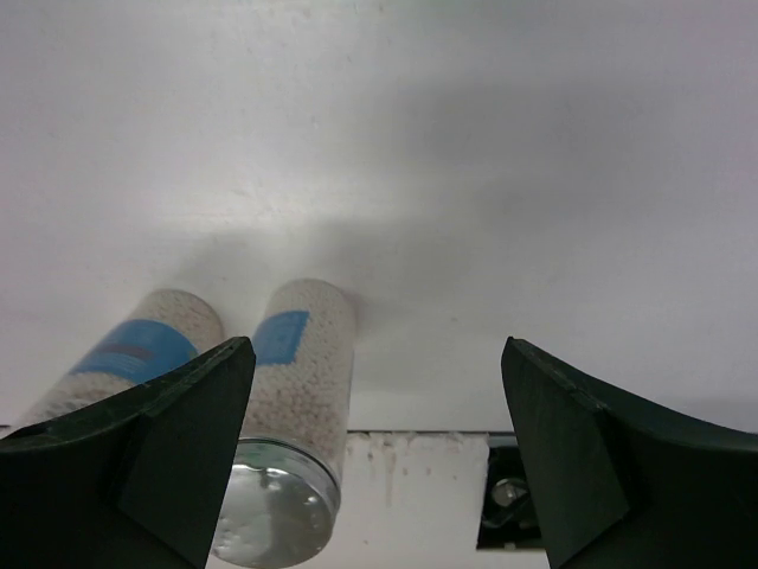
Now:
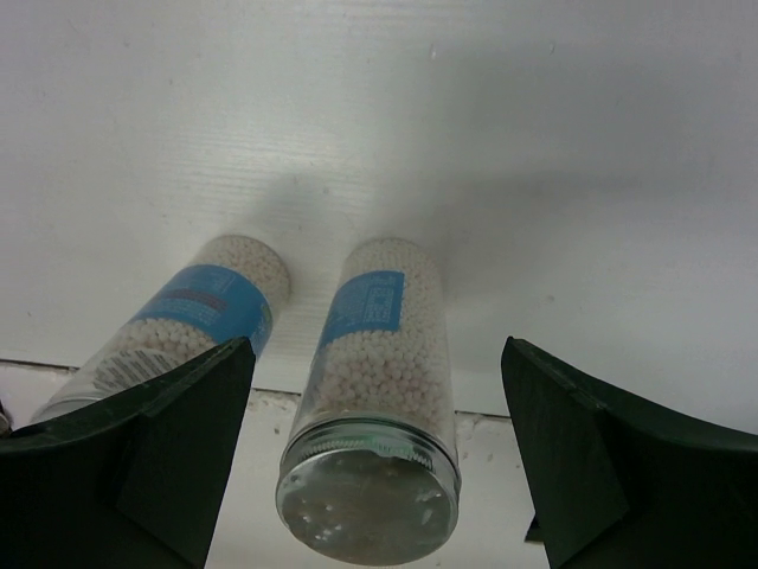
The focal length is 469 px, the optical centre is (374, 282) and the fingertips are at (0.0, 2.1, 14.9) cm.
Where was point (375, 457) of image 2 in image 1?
[259, 473]
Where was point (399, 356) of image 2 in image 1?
[289, 384]
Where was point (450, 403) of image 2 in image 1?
[343, 423]
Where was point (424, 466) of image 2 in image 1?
[304, 480]
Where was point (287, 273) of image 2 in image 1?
[218, 319]
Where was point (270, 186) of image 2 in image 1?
[200, 242]
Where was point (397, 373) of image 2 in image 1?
[289, 400]
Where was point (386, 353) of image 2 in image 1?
[278, 383]
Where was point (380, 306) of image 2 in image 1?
[280, 343]
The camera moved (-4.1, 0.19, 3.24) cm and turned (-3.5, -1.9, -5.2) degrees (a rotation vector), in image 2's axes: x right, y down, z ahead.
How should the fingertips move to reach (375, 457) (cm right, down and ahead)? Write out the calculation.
Same point in image 1: (259, 473)
Lens distortion: small
With the camera's turn undone = (259, 473) rotated by (3.5, 1.9, 5.2) degrees = (263, 429)
Shift in x = 263 - 375 = -112 px
Pixels from centre = 263 - 374 = -111 px
Depth = (focal length · move right - pixels from centre · move ahead) / shift = (469 · (-4.1) - (-111) · 3.24) / (-112) = (-1922.9 - (-359.64)) / (-112) = -1563.26 / (-112) = 14.0 cm
Right of the camera = (x - centre x) · depth / focal length = (375 - 374) · 14.0 / 469 = 0.0 cm
Down from the camera = (y - centre y) · depth / focal length = (457 - 282) · 14.0 / 469 = 5.2 cm
From the fingertips = (right, down, depth) - fingertips = (0.0, 5.2, 14.0) - (0.0, 2.1, 14.9) = (0.0, 3.1, -0.9) cm
Between the fingers? maybe
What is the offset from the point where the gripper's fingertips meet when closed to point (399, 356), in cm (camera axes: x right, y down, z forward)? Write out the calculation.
Same point in image 1: (289, 384)
Lens distortion: small
With the camera's turn undone = (289, 384) rotated by (3.5, 1.9, 5.2) degrees = (298, 347)
Shift in x = 298 - 399 = -101 px
Pixels from centre = 298 - 374 = -76 px
Depth = (focal length · move right - pixels from centre · move ahead) / shift = (469 · (-4.1) - (-76) · 3.24) / (-101) = (-1922.9 - (-246.24)) / (-101) = -1676.66 / (-101) = 16.6 cm
Right of the camera = (x - centre x) · depth / focal length = (399 - 374) · 16.6 / 469 = 0.9 cm
Down from the camera = (y - centre y) · depth / focal length = (356 - 282) · 16.6 / 469 = 2.6 cm
From the fingertips = (right, down, depth) - fingertips = (0.9, 2.6, 16.6) - (0.0, 2.1, 14.9) = (0.9, 0.5, 1.7) cm
Between the fingers? maybe
